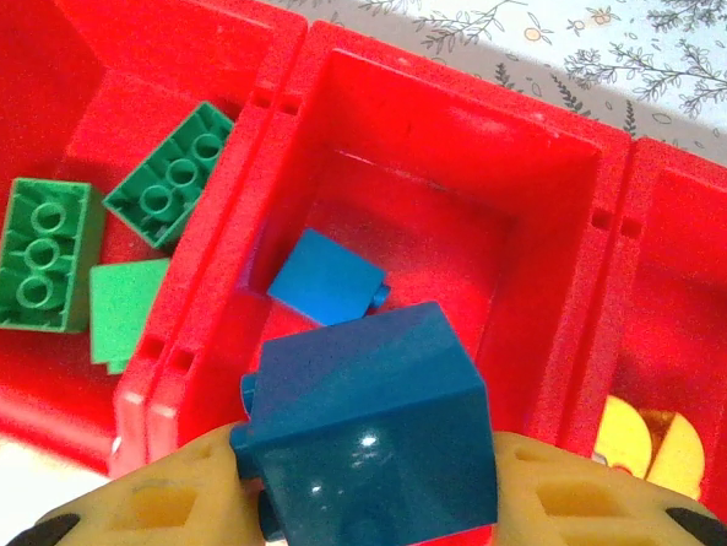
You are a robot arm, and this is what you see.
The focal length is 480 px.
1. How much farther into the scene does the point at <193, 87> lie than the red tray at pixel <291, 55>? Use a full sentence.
Behind the red tray at pixel <291, 55>, at a greater camera distance, sits the point at <193, 87>, by 5.9cm.
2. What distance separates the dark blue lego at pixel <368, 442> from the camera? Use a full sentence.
The dark blue lego at pixel <368, 442> is at a depth of 7.2cm.
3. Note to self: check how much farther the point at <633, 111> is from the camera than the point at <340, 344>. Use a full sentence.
How much farther the point at <633, 111> is than the point at <340, 344> from the camera: 16.4cm.
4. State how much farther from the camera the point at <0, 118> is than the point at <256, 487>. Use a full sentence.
The depth of the point at <0, 118> exceeds that of the point at <256, 487> by 11.9cm.
